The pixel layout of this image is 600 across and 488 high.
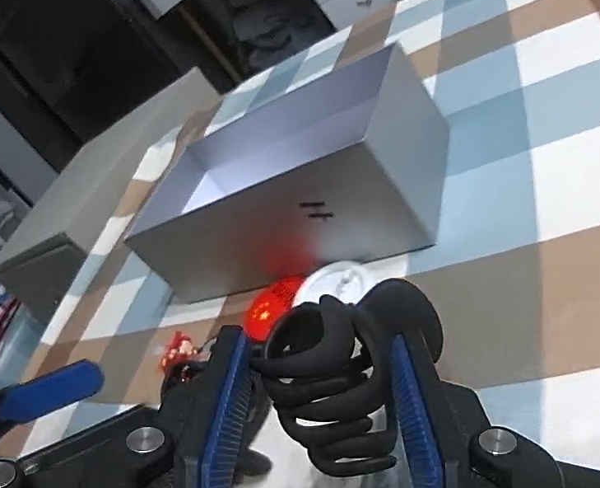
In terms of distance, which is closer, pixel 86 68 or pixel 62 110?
pixel 86 68

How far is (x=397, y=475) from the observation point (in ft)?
0.527

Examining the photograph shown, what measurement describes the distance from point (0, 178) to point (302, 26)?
2.330m

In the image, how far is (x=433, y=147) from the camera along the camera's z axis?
25.5cm

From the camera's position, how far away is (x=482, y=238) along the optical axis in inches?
8.36

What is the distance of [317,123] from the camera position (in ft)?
1.030

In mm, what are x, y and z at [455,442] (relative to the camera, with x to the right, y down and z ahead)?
(26, 34, 79)

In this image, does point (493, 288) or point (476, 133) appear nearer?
point (493, 288)

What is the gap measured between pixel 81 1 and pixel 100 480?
7.474 feet

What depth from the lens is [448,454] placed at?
3.01 inches

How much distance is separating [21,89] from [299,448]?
287.1 cm

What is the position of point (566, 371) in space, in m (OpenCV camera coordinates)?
(0.087, 0.043, 0.147)

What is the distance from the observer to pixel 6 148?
2796 millimetres

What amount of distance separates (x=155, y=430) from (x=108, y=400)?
26.7cm

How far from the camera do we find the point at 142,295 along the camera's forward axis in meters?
0.395

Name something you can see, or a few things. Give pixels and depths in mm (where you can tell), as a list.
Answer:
- open silver box (302,183): 226 mm
- white badge (339,282)
- red badge (271,304)

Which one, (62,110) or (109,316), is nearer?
(109,316)

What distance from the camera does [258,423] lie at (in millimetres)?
216
